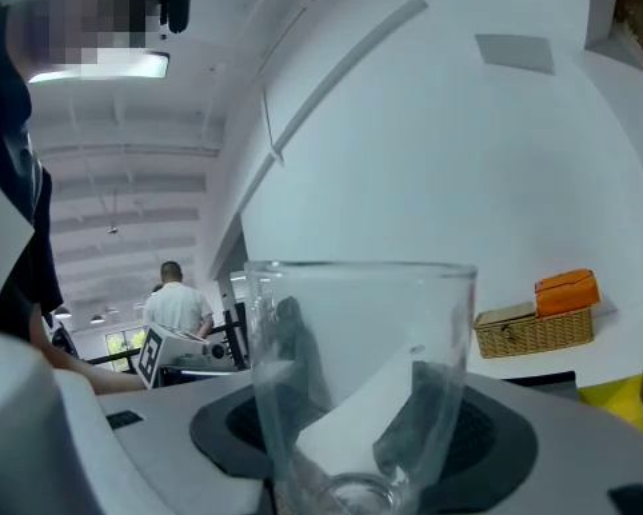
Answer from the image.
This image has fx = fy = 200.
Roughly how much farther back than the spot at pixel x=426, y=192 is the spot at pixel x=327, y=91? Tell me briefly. Something like 33.8 cm.
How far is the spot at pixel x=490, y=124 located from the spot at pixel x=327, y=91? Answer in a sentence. The distance is about 89.3 cm.
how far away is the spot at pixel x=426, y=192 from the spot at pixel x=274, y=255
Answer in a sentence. I get 124.5 cm.
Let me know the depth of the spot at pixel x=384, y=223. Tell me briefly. Somewhere near 76.7 cm.
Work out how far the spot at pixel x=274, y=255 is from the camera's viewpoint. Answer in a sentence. It's about 160.3 cm away.
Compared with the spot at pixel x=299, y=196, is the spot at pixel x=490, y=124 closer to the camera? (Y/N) Y
